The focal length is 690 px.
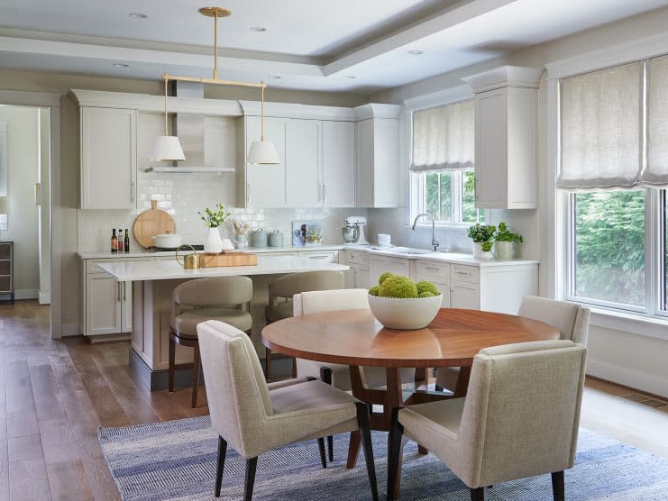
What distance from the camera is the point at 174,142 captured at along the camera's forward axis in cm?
472

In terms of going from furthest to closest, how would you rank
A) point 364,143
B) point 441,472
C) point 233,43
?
point 364,143 → point 233,43 → point 441,472

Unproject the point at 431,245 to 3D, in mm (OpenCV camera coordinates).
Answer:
(966, -49, 6872)

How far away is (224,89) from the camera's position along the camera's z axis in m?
7.27

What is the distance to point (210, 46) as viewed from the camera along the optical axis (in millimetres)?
6220

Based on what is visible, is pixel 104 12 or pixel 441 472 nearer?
pixel 441 472

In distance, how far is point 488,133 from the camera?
5.57 m

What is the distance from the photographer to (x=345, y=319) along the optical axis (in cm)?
331

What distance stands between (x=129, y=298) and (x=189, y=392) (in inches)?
86.1

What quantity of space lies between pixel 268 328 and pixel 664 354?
2.86m

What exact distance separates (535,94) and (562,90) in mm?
250

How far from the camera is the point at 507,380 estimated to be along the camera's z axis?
2.27 m

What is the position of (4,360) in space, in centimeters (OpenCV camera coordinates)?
(-271, 91, 568)

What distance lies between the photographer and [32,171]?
955 centimetres

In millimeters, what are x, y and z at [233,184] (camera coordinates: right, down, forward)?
(-1074, -711, 7405)

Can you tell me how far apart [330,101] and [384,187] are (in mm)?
1257

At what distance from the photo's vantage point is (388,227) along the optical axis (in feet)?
25.0

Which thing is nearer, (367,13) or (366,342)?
(366,342)

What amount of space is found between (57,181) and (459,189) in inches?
152

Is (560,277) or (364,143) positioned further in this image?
(364,143)

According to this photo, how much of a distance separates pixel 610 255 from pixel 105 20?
4.19 meters

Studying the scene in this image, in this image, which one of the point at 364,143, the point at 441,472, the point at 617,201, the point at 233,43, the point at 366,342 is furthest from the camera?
the point at 364,143

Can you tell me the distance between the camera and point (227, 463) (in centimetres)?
333
